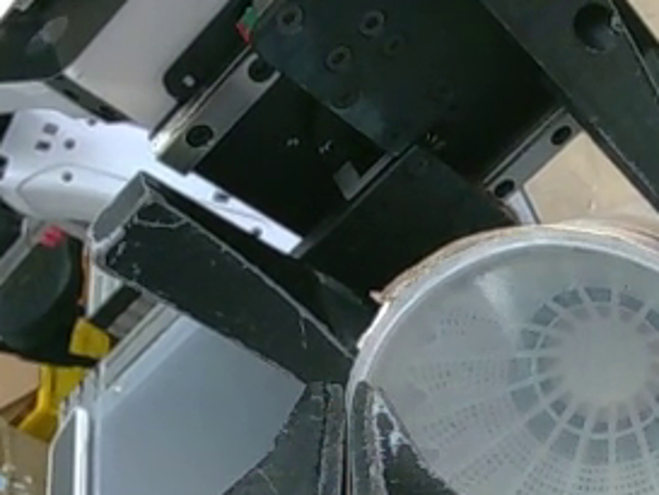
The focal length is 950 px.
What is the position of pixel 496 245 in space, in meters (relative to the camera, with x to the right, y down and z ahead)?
(0.029, 0.000, 0.164)

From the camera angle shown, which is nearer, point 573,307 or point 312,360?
point 573,307

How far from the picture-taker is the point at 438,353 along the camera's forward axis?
17.3 cm

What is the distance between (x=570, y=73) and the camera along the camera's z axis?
184mm

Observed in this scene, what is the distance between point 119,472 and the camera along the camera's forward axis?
89.6 centimetres

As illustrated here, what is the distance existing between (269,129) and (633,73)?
0.081 metres

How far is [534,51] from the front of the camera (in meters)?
0.184

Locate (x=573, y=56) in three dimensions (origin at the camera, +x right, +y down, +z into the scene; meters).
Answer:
(0.047, -0.037, 0.183)

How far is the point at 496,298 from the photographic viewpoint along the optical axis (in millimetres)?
172

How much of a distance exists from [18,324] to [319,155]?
184.4 cm

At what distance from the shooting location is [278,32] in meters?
0.192

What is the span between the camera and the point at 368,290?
0.796 ft

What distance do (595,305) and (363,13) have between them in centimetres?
7.5

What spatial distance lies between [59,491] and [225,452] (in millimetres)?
273

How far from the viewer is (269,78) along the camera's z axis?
20.6cm

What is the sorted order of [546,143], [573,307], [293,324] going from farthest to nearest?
[546,143] > [293,324] > [573,307]

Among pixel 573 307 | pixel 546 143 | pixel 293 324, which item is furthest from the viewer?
pixel 546 143

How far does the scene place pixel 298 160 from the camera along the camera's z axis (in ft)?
0.744

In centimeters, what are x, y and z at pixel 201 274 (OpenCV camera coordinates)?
(-2.7, 0.6, 20.1)

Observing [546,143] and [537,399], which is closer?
[537,399]

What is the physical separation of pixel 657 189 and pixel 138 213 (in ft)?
0.337

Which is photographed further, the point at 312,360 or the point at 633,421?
the point at 312,360

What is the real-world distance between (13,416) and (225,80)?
285.9cm
